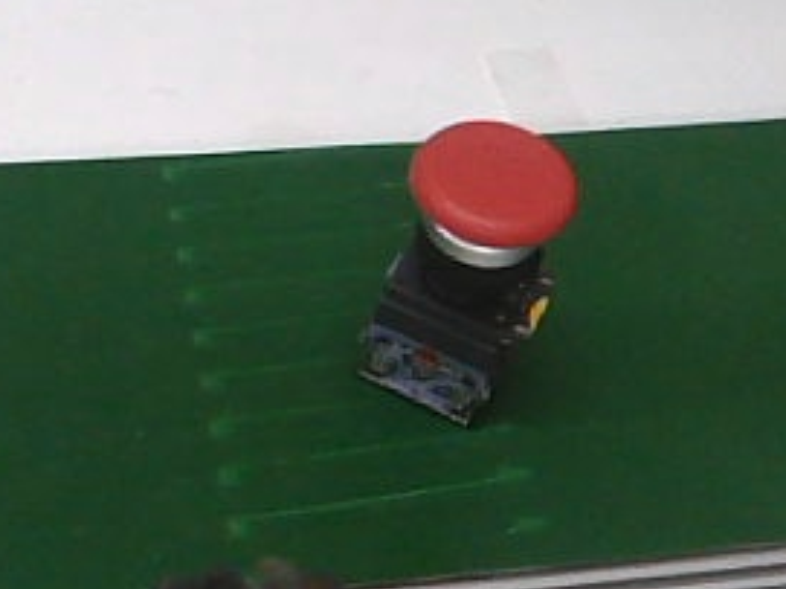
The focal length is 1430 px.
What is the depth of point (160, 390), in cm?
37.2
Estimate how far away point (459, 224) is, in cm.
32.1
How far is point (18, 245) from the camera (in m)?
0.398
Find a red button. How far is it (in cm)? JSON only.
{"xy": [494, 184], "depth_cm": 32.6}
